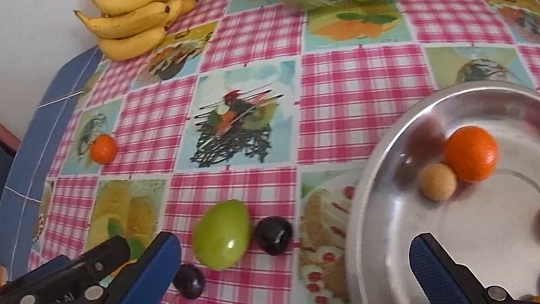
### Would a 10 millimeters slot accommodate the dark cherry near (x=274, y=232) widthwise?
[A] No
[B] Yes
A

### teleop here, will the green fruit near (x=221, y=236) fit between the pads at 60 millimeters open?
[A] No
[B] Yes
B

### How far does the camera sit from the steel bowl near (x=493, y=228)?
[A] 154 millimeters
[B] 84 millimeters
A

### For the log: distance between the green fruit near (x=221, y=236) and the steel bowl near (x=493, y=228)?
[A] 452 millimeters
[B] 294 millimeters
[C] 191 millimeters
C

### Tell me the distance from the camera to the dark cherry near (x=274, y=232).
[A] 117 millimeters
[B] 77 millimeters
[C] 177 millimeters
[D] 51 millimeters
C

